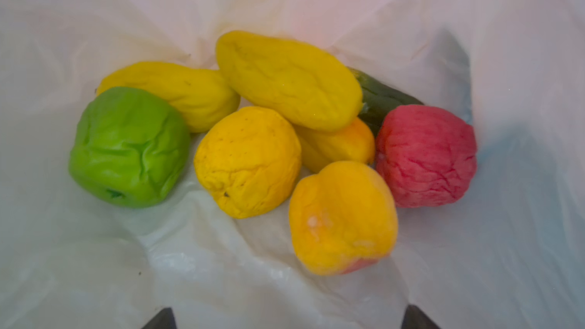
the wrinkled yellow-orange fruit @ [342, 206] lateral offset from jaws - Right 32 mm
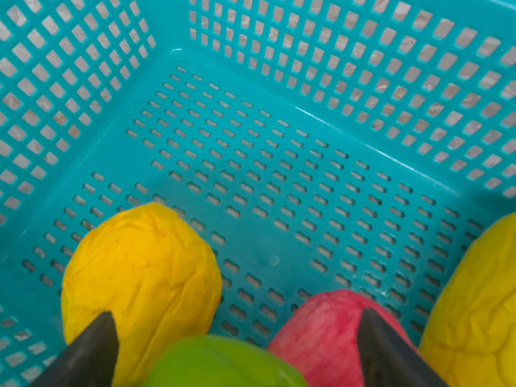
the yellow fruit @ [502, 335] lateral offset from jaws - Right 117 mm
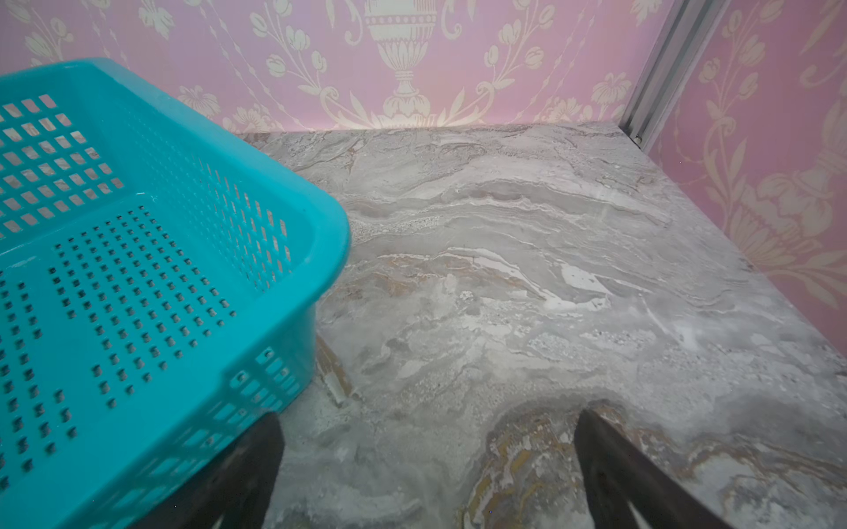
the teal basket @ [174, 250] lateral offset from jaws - Left 207 mm
